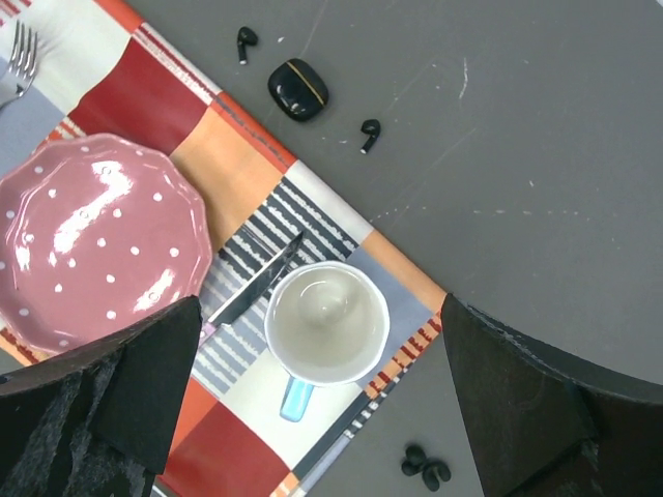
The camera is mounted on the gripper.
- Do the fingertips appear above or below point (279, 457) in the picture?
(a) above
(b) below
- a
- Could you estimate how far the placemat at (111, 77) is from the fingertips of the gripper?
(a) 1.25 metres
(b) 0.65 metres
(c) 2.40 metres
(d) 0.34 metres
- d
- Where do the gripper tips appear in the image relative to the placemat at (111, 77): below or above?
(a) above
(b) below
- b
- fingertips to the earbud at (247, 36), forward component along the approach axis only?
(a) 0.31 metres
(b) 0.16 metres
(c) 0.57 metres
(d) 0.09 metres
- a
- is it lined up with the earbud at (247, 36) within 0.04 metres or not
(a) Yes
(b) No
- b
